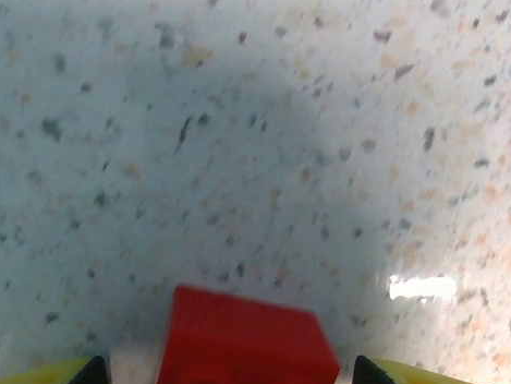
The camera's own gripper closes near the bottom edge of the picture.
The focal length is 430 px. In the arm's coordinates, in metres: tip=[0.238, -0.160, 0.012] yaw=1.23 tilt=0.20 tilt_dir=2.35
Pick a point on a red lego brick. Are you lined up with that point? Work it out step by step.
Red lego brick: pixel (241, 345)
Where the gripper would land: (230, 380)
Offset right in the picture ≈ 0.001 m
Offset up in the picture ≈ 0.018 m
Picture right, in the arm's axes = (cos(yaw), sin(yaw)) = (cos(1.23), sin(1.23)) = (0.334, 0.942)
Picture up, in the arm's axes = (-sin(yaw), cos(yaw)) = (-0.942, 0.334)
Move = offset right · picture right + offset up · picture up = 0.001 · (0.334, 0.942) + 0.018 · (-0.942, 0.334) = (-0.017, 0.007) m
Goal = tip + move = (0.238, -0.160) + (-0.017, 0.007) = (0.221, -0.153) m
Distance to move = √((-0.017)² + 0.007²) = 0.018 m
Lined up (within 0.02 m)? 0.018 < 0.02, so yes
